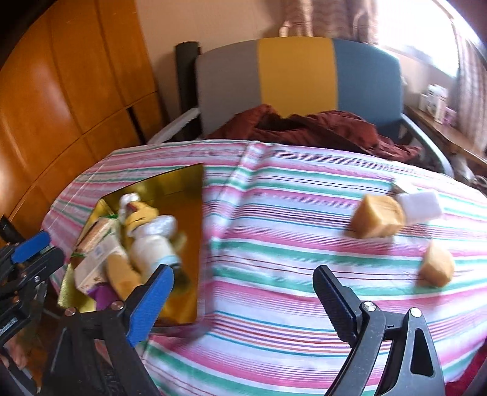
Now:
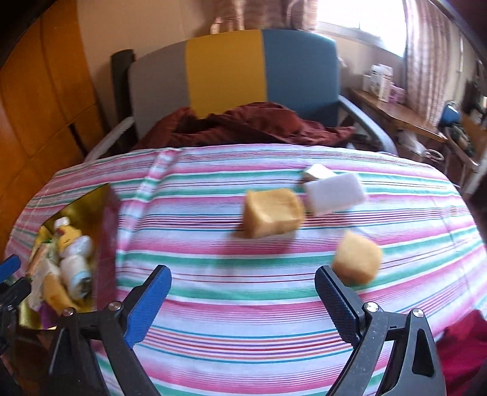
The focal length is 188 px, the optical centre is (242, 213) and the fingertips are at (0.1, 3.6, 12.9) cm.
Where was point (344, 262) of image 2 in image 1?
[431, 267]
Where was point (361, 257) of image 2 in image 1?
[443, 264]
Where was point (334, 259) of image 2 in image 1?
[423, 264]
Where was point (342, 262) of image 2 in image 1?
[430, 266]
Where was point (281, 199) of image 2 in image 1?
[388, 206]
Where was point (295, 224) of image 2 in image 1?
[395, 229]
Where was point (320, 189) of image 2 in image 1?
[411, 202]
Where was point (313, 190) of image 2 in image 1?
[405, 202]
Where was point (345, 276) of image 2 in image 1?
[428, 279]
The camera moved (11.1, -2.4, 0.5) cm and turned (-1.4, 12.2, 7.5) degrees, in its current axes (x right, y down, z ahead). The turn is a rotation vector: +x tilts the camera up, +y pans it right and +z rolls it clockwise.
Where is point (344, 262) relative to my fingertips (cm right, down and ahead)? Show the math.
Same point in image 1: (431, 267)
Lens distortion: too large to triangulate
Depth ≈ 19.4 cm
Right of the camera ≈ 12.1 cm
Down from the camera ≈ 5.8 cm
From the fingertips = (right, down, depth) - fingertips = (12.1, 5.8, 19.4) - (0.1, 3.6, 12.9) = (12.0, 2.2, 6.5) cm
Between the fingers? no
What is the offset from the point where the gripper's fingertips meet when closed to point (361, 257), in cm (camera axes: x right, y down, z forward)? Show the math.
Same point in image 1: (443, 264)
Lens distortion: too large to triangulate
Depth ≈ 19.2 cm
Right of the camera ≈ 14.5 cm
Down from the camera ≈ 5.4 cm
From the fingertips = (right, down, depth) - fingertips = (14.5, 5.4, 19.2) - (0.1, 3.6, 12.9) = (14.4, 1.8, 6.3) cm
Between the fingers? no
